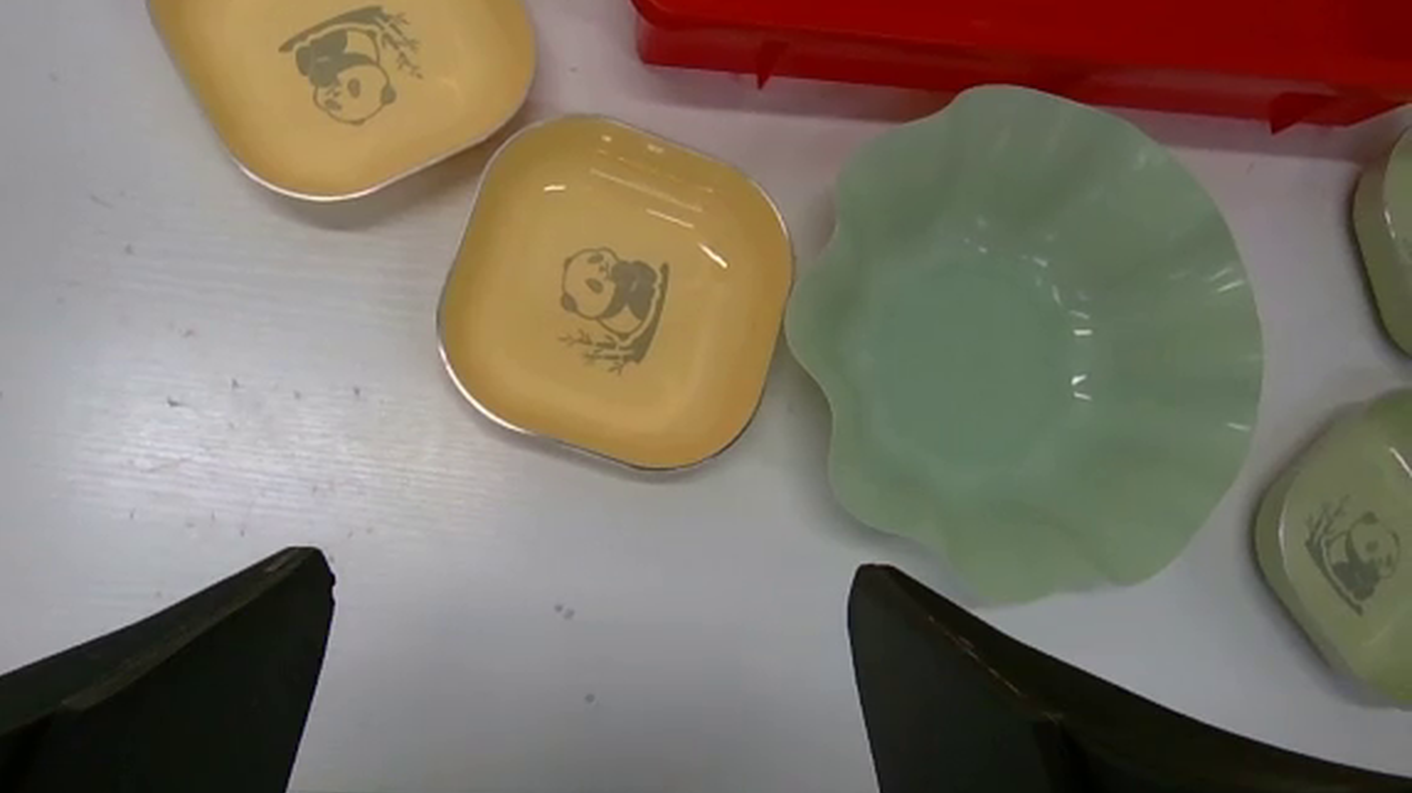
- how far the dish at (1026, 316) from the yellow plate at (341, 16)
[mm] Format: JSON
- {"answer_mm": 355}
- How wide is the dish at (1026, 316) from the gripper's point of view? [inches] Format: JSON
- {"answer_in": 8.4}
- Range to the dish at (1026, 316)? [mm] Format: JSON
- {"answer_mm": 482}
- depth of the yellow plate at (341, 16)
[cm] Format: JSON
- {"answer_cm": 43.0}
